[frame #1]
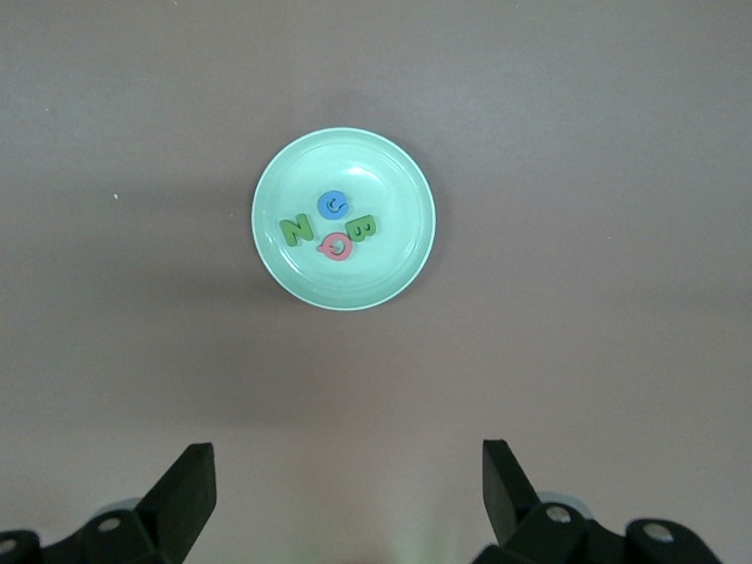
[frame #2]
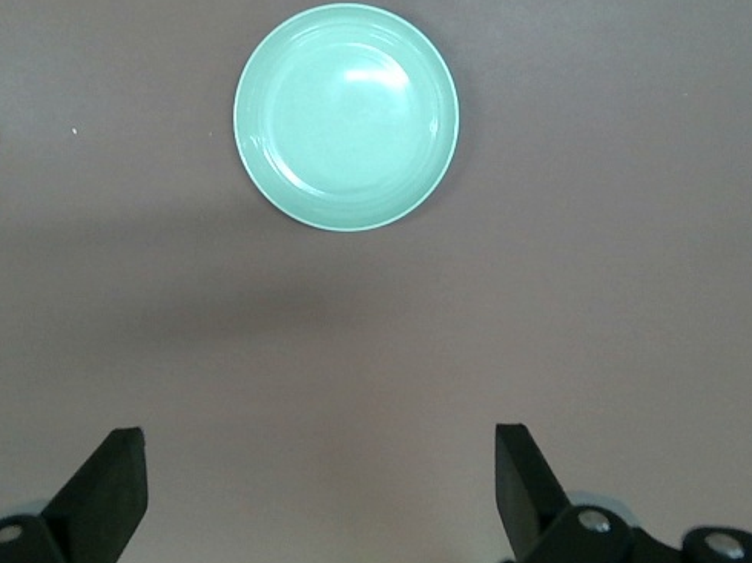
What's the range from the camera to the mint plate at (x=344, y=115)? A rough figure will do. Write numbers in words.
Twenty-one inches.
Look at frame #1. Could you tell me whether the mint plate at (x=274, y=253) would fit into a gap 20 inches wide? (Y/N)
Y.
